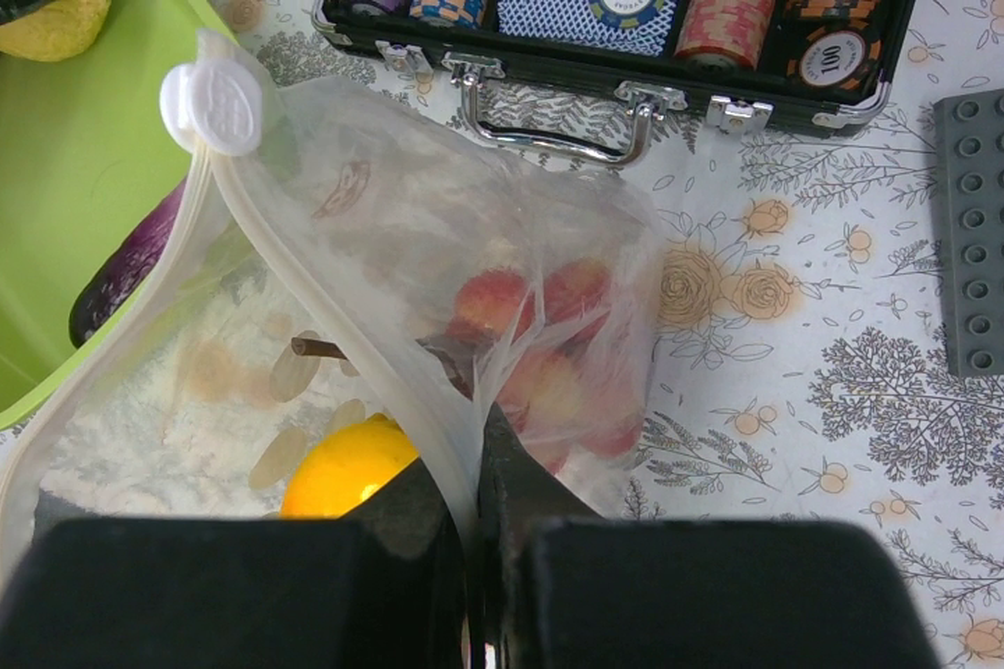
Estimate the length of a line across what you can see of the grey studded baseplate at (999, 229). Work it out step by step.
True span ≈ 12.4 cm
Edge pixels: (999, 91), (999, 372)
Span in the image = 372 − 91 = 281 px
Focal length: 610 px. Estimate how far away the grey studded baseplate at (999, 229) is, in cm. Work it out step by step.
Distance = focal length × true span ÷ span in the image = 610 × 12.4 ÷ 281 = 26.9 cm
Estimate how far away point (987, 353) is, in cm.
26.8
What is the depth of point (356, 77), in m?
0.369
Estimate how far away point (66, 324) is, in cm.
40.9
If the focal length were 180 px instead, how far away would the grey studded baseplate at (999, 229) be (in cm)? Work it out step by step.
Distance = focal length × true span ÷ span in the image = 180 × 12.4 ÷ 281 = 7.9 cm
